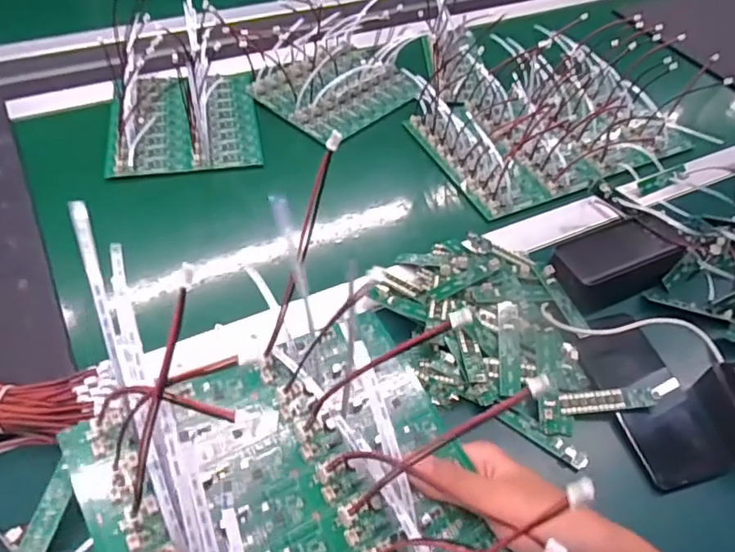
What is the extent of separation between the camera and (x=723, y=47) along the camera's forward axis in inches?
38.61

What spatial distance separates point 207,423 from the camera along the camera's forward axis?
0.923 ft

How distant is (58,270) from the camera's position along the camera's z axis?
1.791 feet

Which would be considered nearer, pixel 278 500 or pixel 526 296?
pixel 278 500

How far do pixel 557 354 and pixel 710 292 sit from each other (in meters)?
0.17

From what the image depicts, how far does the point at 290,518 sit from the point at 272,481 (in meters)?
0.02

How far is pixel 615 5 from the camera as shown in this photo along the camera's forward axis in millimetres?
930

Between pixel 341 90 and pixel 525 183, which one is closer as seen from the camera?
pixel 525 183

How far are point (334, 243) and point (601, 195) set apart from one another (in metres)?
0.28

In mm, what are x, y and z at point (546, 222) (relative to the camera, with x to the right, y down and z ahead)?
(235, -70, 751)

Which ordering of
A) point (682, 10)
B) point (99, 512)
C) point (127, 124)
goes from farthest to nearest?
point (682, 10) → point (127, 124) → point (99, 512)

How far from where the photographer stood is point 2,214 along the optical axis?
580 mm

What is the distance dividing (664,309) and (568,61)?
0.34 m

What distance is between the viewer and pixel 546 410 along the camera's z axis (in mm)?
463

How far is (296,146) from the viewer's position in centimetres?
68.1

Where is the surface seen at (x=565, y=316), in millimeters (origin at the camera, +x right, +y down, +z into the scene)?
(180, 37, 520)

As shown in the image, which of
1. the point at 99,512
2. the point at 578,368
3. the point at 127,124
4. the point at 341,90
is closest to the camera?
the point at 99,512

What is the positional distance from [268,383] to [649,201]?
51.1 cm

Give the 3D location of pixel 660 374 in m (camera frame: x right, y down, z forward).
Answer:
(0.249, 0.084, 0.485)

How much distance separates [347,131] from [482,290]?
0.29 m

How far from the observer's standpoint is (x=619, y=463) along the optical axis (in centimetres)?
45.6

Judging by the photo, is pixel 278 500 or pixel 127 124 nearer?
pixel 278 500

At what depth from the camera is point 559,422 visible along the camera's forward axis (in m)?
0.46
